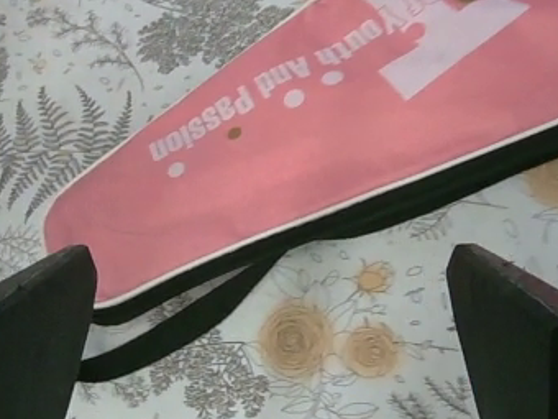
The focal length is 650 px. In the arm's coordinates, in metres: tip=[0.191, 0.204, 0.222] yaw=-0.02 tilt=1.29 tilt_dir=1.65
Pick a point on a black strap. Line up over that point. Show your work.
Black strap: at (204, 313)
Going straight down, the gripper lands at: (401, 366)
Gap right in the image ≈ -0.108 m
Gap up in the image ≈ 0.033 m
Image right, in the arm's axes = (cos(yaw), sin(yaw)) = (cos(-0.02), sin(-0.02)) = (1.000, -0.020)
Image up, in the arm's axes = (-sin(yaw), cos(yaw)) = (0.020, 1.000)
Move = gap right * image right + gap up * image up = -0.108 * (1.000, -0.020) + 0.033 * (0.020, 1.000) = (-0.107, 0.035) m
Goal = tip + move = (0.191, 0.204) + (-0.107, 0.035) = (0.084, 0.239) m
Distance to move = sqrt((-0.107)^2 + 0.035^2) = 0.113 m
Already lined up (within 0.02 m)? 0.113 >= 0.02, so no
